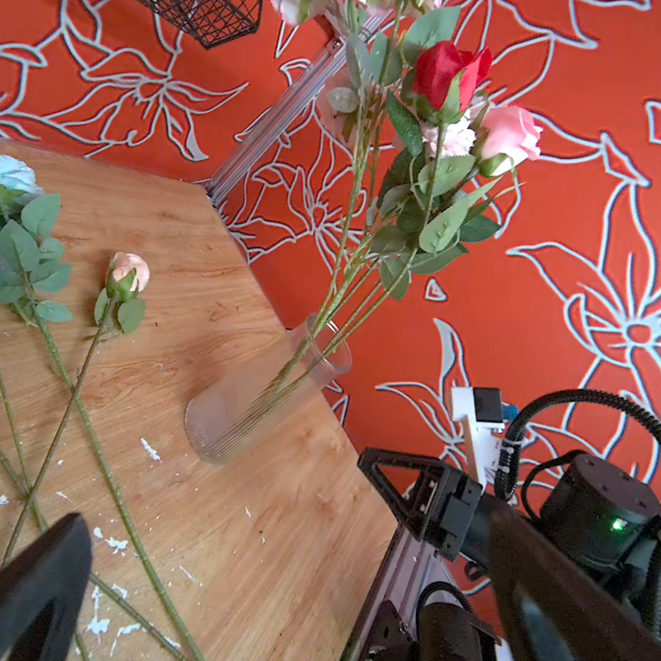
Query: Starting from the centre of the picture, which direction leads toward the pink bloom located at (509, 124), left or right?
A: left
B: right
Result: B
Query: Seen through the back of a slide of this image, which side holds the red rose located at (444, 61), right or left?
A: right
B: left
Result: B
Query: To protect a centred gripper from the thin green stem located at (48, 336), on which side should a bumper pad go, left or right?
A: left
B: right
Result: A
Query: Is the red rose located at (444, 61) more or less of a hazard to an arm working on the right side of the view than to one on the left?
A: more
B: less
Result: A
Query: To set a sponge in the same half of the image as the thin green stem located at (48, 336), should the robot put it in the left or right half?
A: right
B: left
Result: B
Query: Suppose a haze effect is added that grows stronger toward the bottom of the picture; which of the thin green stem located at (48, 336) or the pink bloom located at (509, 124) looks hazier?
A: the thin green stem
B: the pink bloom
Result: A
